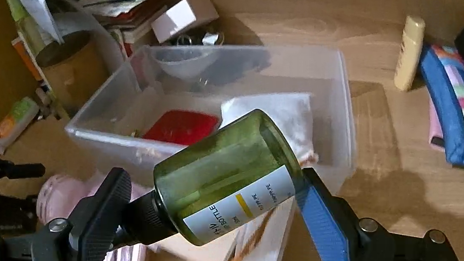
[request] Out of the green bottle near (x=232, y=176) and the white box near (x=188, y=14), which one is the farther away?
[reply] white box
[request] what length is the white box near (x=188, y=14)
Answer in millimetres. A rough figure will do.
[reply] 96
